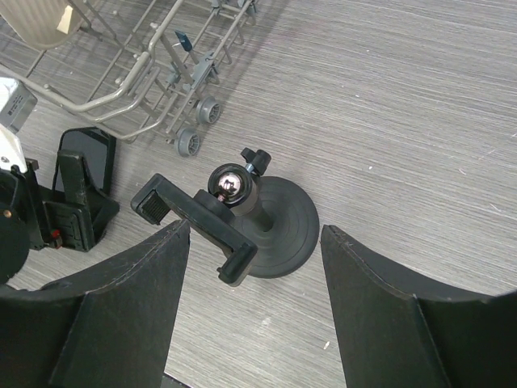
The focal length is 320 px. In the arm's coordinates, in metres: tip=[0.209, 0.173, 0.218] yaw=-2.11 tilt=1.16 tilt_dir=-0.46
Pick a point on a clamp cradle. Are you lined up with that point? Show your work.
Clamp cradle: at (266, 228)
Where the gripper would land if lowered straight down: (288, 261)
Error right in the image: about -0.021 m
Error up in the image: about 0.033 m
Image right, in the arm's axes = (cos(yaw), sin(yaw)) = (cos(-2.11), sin(-2.11)) = (-0.513, -0.858)
Image up, in the arm's axes = (-sin(yaw), cos(yaw)) = (0.858, -0.513)
Move = error right * image right + error up * image up = -0.021 * (-0.513, -0.858) + 0.033 * (0.858, -0.513) = (0.039, 0.001) m
New position = tip + move = (0.209, 0.173) + (0.039, 0.001) = (0.248, 0.174) m
Distance to move = sqrt(0.039^2 + 0.001^2) = 0.039 m
Lined up (within 0.02 m)? 0.039 >= 0.02, so no
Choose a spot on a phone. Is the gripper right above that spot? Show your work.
Phone: at (92, 141)
Where the gripper would land if lowered straight down: (288, 261)
Error right in the image: about -0.251 m
Error up in the image: about 0.152 m
Image right, in the arm's axes = (cos(yaw), sin(yaw)) = (cos(-2.11), sin(-2.11)) = (-0.513, -0.858)
Image up, in the arm's axes = (-sin(yaw), cos(yaw)) = (0.858, -0.513)
Move = error right * image right + error up * image up = -0.251 * (-0.513, -0.858) + 0.152 * (0.858, -0.513) = (0.259, 0.137) m
New position = tip + move = (0.209, 0.173) + (0.259, 0.137) = (0.468, 0.310) m
Distance to move = sqrt(0.259^2 + 0.137^2) = 0.293 m
Lined up (within 0.02 m)? 0.293 >= 0.02, so no
